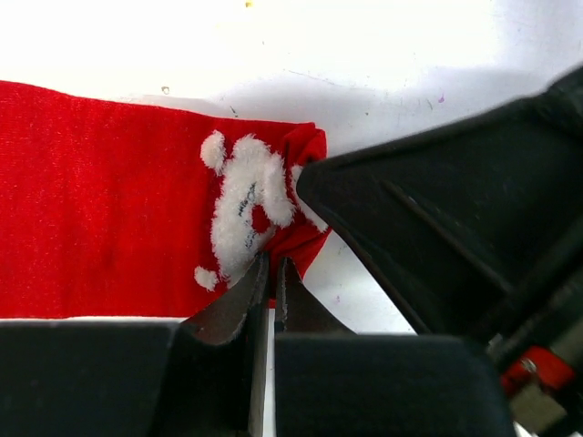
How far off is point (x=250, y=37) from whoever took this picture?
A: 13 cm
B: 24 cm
A: 13 cm

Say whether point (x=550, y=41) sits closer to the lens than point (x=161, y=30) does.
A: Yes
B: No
B: No

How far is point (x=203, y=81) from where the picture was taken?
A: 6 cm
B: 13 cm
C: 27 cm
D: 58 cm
B: 13 cm

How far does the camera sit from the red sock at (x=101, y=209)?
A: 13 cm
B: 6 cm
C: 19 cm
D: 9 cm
A: 13 cm

